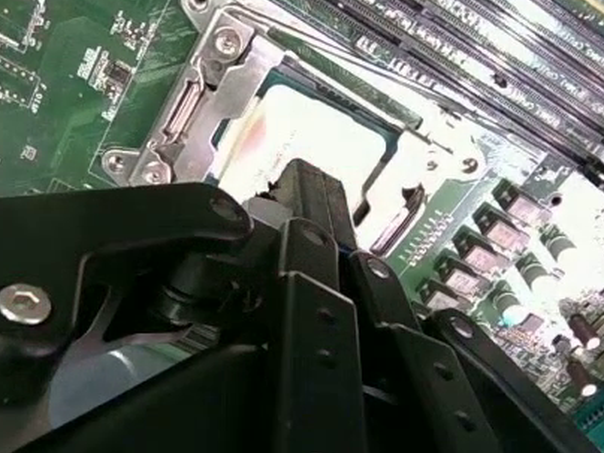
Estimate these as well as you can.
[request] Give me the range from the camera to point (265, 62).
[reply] Estimated at 16.4 centimetres.
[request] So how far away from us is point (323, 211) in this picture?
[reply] Point (323, 211) sits about 14.6 centimetres away.
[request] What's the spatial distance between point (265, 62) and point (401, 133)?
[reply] 4.4 centimetres
